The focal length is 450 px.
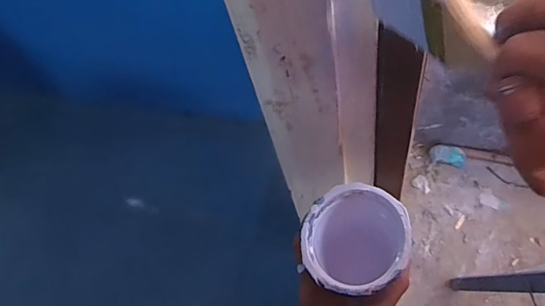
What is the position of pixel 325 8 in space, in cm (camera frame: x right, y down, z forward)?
(3.4, -9.1, 27.5)

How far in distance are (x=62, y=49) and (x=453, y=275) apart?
183.4 cm

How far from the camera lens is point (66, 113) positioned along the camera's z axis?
2207 millimetres

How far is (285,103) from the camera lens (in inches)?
15.03

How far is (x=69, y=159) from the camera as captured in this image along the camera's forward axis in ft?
7.190

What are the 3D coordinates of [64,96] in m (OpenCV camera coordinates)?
(-0.912, -0.256, 2.147)

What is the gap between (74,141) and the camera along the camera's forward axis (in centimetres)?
219.8

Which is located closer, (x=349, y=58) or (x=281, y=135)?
(x=349, y=58)

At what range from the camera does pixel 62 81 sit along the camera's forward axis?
2137mm

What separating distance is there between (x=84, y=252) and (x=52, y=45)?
90.1 cm

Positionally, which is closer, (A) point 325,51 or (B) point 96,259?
(A) point 325,51

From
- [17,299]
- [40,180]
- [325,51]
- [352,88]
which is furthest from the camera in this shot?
[40,180]

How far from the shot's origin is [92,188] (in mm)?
2180

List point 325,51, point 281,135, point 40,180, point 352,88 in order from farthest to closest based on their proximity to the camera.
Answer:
point 40,180
point 281,135
point 352,88
point 325,51

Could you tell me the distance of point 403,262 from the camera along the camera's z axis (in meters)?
0.358

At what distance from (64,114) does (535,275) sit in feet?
6.663

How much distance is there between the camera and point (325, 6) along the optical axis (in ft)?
0.900

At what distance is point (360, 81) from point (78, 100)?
205.5 cm

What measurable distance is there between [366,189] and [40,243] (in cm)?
199.4

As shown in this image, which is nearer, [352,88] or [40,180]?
[352,88]

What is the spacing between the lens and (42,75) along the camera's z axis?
216.0 cm

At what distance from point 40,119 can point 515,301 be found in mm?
2070

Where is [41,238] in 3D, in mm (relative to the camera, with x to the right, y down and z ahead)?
(-953, 354, 2066)
